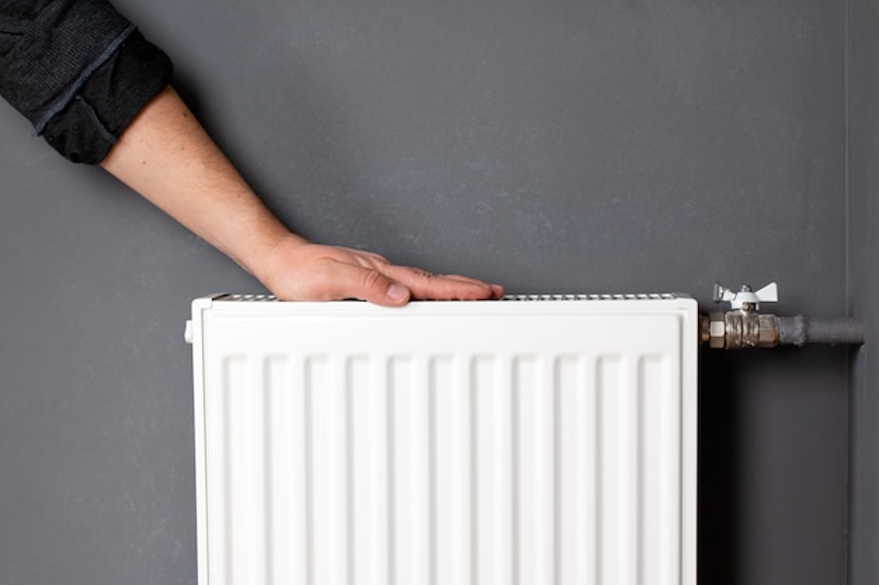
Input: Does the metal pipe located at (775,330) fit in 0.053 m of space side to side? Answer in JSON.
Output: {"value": true}
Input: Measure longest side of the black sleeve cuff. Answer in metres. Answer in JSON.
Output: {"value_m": 0.11}
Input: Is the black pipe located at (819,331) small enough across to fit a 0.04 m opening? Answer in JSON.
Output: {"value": true}
